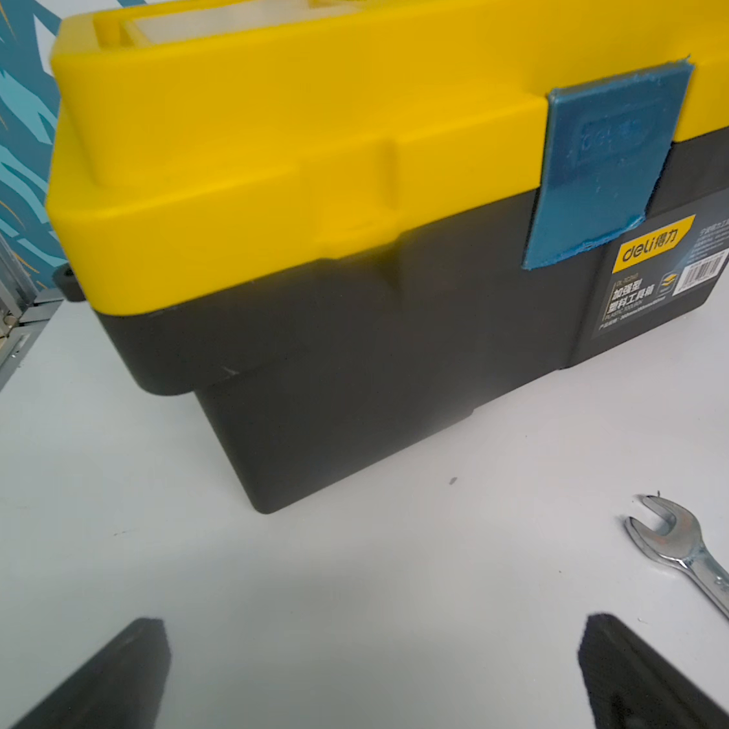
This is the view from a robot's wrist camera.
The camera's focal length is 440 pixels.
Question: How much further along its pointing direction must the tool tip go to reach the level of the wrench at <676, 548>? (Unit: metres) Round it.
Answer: 0.08 m.

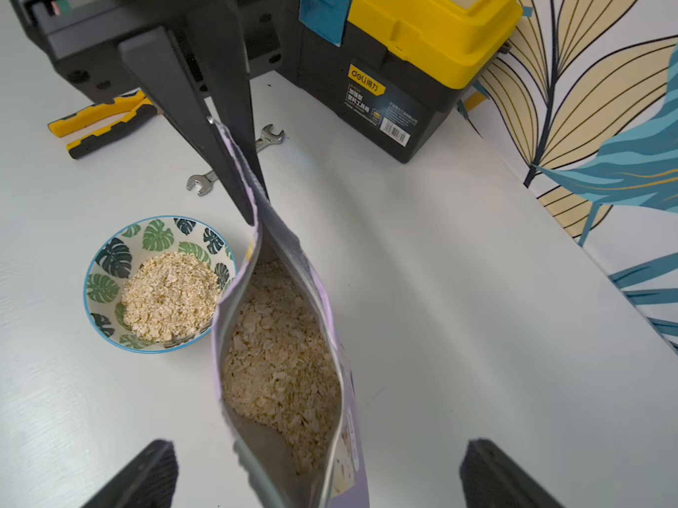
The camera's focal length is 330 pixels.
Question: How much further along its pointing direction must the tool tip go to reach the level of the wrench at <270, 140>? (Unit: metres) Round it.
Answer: 0.41 m.

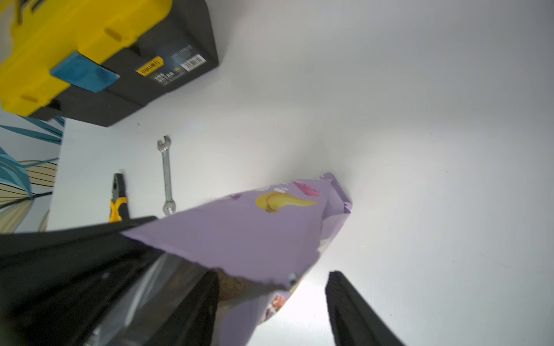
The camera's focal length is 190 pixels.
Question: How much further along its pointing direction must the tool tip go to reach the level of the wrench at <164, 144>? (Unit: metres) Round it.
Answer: 0.32 m.

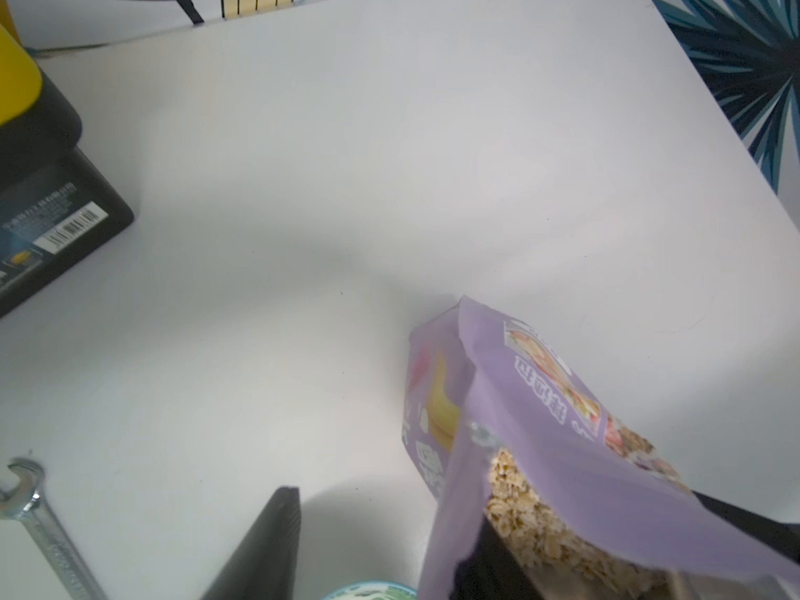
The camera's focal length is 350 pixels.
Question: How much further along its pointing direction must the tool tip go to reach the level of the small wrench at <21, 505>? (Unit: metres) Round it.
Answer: 0.08 m.

